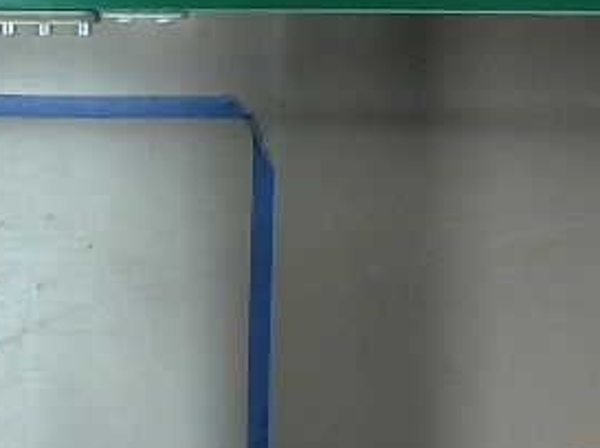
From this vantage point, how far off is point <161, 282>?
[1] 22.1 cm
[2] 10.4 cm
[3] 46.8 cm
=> [3] 46.8 cm
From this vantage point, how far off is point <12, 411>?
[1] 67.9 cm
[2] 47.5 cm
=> [2] 47.5 cm
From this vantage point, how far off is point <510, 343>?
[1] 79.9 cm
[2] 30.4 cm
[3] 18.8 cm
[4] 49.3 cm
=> [4] 49.3 cm
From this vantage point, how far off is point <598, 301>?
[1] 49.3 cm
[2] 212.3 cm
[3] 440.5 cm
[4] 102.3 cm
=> [1] 49.3 cm
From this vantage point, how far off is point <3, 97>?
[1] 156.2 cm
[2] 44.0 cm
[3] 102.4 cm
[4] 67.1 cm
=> [2] 44.0 cm
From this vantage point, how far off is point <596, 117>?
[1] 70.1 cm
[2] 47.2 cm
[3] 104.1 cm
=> [2] 47.2 cm
